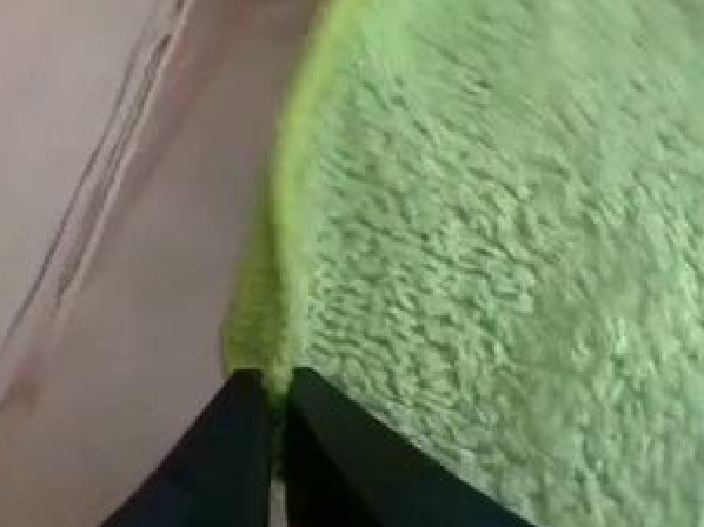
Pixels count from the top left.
Query: Quick one: depth of pixel x=519, y=391?
Result: 12.2 cm.
Query: how far away is pixel x=375, y=427 from the camera in this shot
Result: 8.7 cm.
Query: Distance from camera to pixel x=41, y=490: does it exceed 4.3 cm? (yes/no)
Result: Yes.
Query: Tell me the distance between the camera and pixel x=363, y=109.
Result: 13.3 cm.
Query: Pixel x=196, y=389 and pixel x=516, y=172: how much farther off is the second one?
Result: 2.8 cm.
Query: what depth is pixel x=361, y=38 at
Result: 13.8 cm.
